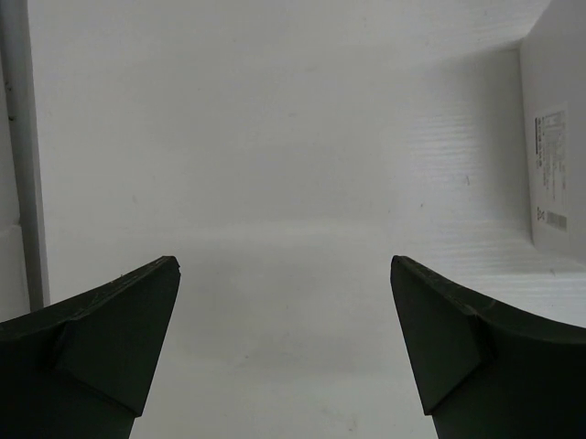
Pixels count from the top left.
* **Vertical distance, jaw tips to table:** 12.2 centimetres
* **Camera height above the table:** 26.5 centimetres
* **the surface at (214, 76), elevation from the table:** 0.0 centimetres
